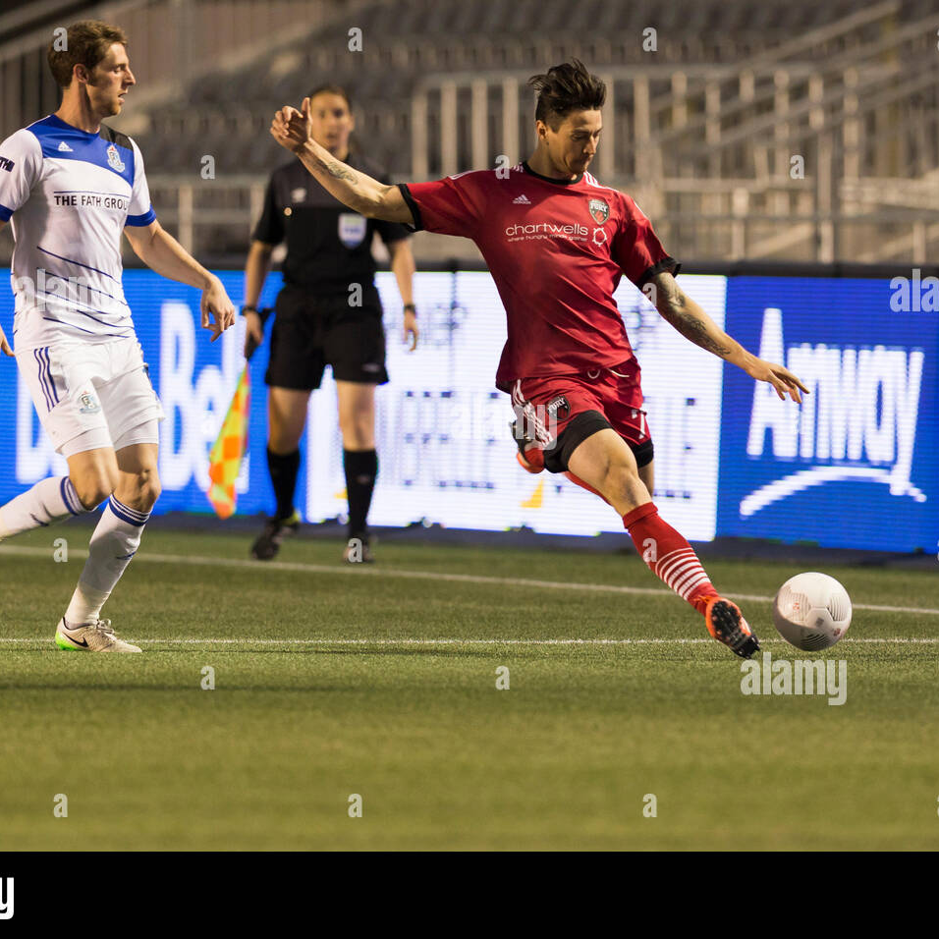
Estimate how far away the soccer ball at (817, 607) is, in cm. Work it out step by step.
Opposite edges: (772, 611), (852, 611)
Physical span ≈ 27.8 cm
Apparent span = 852 - 772 = 80 px
Focal length ≈ 2160 px
Distance from the camera = focal length · physical span / apparent span = 2160 · 27.8 / 80 = 750.6 cm
